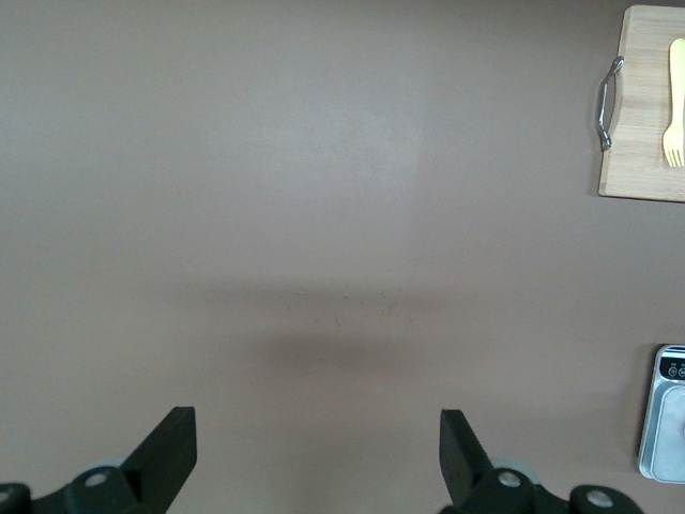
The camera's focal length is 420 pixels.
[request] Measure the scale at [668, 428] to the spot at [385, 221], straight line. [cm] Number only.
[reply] 49.2
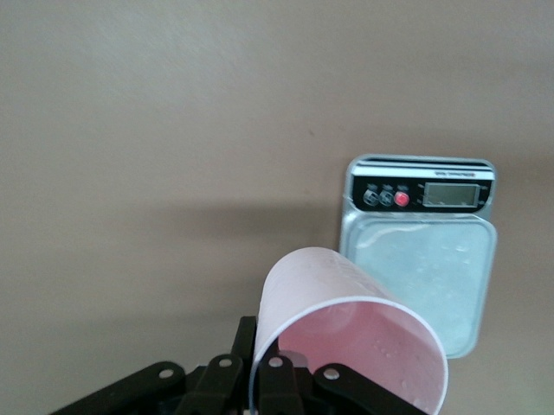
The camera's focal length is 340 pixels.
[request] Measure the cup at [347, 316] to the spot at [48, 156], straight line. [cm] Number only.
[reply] 25.9
